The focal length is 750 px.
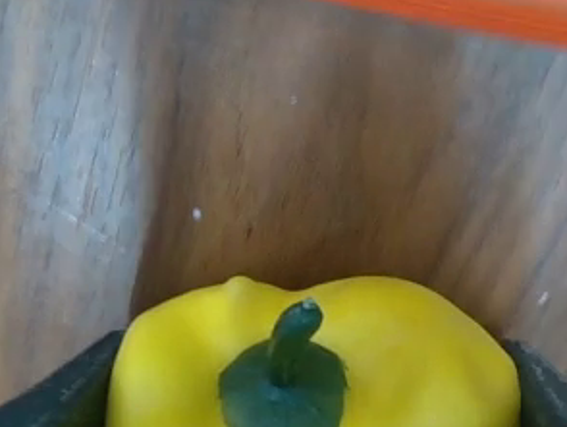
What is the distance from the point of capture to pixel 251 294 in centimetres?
12.5

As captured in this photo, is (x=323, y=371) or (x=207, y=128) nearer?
(x=323, y=371)

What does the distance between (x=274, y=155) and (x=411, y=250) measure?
0.107ft

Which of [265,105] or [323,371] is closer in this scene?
[323,371]

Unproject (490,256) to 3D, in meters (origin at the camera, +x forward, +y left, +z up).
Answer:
(0.146, -0.041, -0.008)

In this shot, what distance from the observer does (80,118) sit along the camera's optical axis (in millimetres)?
141

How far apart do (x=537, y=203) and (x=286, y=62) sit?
55 millimetres

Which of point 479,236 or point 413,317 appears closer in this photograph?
point 413,317

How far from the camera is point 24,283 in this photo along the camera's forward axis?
0.154m

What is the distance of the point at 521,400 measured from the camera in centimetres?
10.3

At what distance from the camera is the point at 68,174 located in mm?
145

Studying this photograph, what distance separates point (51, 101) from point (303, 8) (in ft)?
0.158

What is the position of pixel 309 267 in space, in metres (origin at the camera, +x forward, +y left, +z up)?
(0.149, -0.005, -0.011)

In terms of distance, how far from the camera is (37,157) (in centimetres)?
14.4

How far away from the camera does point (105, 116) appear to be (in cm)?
14.0

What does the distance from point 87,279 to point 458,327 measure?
0.244ft

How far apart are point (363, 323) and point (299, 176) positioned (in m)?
0.036

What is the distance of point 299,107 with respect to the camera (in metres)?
0.138

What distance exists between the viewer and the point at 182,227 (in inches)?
5.80

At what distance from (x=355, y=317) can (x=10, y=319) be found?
77mm

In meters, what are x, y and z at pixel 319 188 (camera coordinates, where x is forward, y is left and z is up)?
(0.143, -0.007, 0.005)
